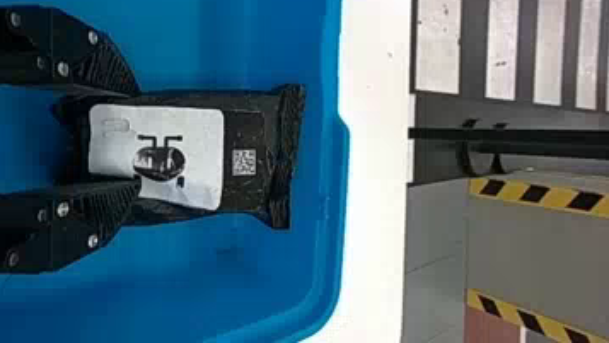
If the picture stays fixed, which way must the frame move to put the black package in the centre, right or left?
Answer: left
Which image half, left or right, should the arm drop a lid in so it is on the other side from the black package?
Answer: right
